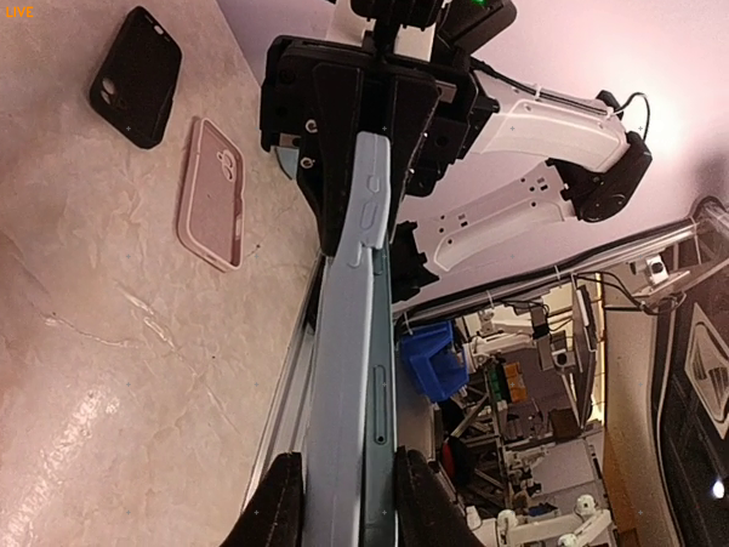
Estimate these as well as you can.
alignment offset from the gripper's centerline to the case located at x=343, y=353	0.1 centimetres to the left, 2.5 centimetres up.
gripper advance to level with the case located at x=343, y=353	1.4 centimetres.
